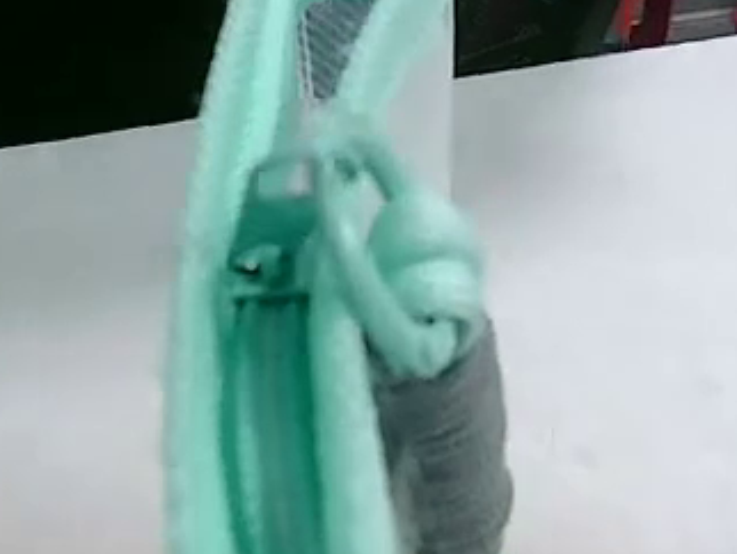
[request] What distance is the mint pouch at <289, 426> from the camera at? Roughly is fine. Say it as you would aloud.
[reply] Ten centimetres.
[request] camera to the point at <202, 404> longer than camera to the point at <690, 271>? Answer yes or no.
[reply] No.
[request] Please report how much more distance separates the camera from the point at <619, 211> than from the point at <280, 484>. Roughly is fine. Say it as you would aloud.
[reply] Twenty-eight centimetres.
[request] What is the distance between the camera and the point at <108, 207>? Roughly is fine. Say it as you would aloud.
[reply] Thirty-eight centimetres.
[request] Tell me: the point at <653, 181> or the point at <106, 500>, which is nearer the camera?
[reply] The point at <106, 500>.
[request] need distance the point at <280, 484> to the point at <106, 500>
Roughly is fine. Say it as you would aloud.
[reply] Twenty-two centimetres.
[request] Can you estimate how far the mint pouch at <289, 426> is from the point at <619, 211>? Roughly is fine. Say it as you would aloud.
[reply] Thirty centimetres.
